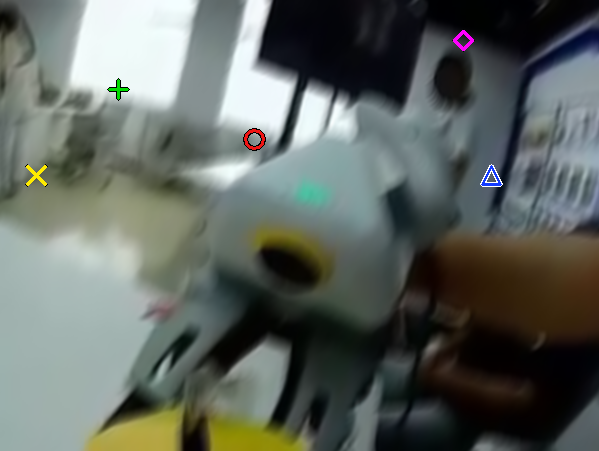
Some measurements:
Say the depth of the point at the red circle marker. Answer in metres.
4.83
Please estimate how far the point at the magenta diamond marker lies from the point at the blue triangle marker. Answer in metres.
1.48
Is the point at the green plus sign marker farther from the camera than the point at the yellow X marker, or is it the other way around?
point at the green plus sign marker
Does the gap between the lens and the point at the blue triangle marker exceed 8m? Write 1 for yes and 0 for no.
0
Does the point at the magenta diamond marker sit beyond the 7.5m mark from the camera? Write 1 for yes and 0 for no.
0
